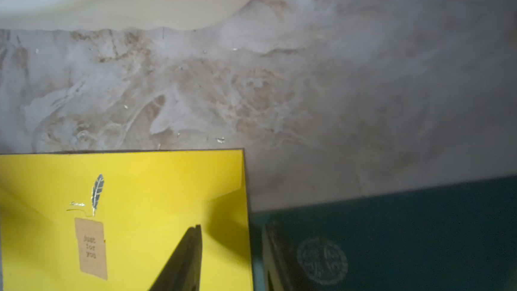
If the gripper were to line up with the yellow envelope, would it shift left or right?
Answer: Left
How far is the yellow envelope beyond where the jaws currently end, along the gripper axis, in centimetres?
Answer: 1.9 cm
